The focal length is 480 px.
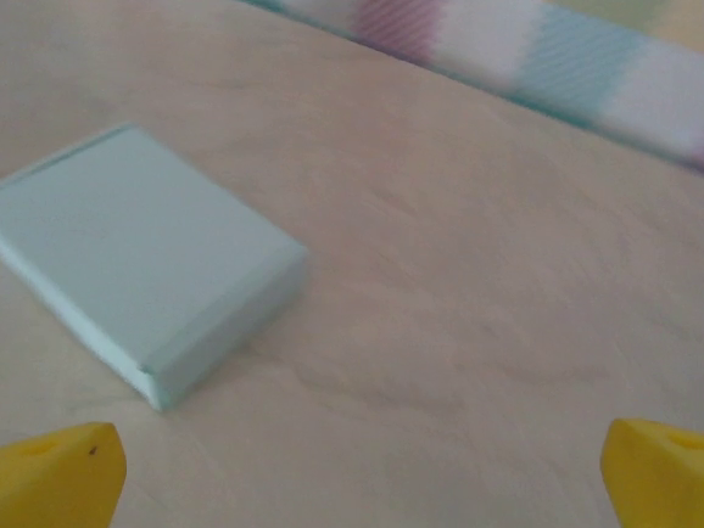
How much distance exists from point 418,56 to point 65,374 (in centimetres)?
42.6

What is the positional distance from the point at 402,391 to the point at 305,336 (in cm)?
6.3

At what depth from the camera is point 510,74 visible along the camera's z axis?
0.465m

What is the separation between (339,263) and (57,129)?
0.778ft

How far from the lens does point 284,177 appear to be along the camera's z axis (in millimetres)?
352

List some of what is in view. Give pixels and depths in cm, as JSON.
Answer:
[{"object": "plaid back wall", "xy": [580, 71], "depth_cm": 43.5}, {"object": "paper box", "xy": [135, 258], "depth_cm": 24.2}]

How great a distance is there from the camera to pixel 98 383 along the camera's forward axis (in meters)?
0.243

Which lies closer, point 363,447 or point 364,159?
point 363,447

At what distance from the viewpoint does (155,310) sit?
0.225 metres

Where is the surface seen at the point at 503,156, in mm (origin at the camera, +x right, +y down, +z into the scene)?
(126, -90, 397)

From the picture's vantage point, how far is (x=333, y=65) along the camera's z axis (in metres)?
0.452

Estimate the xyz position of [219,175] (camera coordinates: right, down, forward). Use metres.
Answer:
(-0.095, -0.064, 0.345)

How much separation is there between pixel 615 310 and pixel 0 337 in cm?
36.4

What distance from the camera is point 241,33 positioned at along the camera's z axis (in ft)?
1.538

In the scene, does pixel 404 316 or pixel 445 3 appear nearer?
pixel 404 316

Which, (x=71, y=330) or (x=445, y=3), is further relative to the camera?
(x=445, y=3)

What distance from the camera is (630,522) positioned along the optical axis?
86 millimetres

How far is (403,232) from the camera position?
33.1 centimetres
